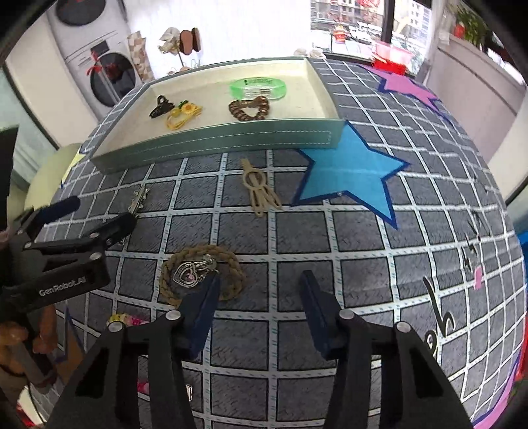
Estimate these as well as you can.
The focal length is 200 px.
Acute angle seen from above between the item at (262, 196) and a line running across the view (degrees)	66 degrees
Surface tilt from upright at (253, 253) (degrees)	90 degrees
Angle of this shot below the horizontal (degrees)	60 degrees
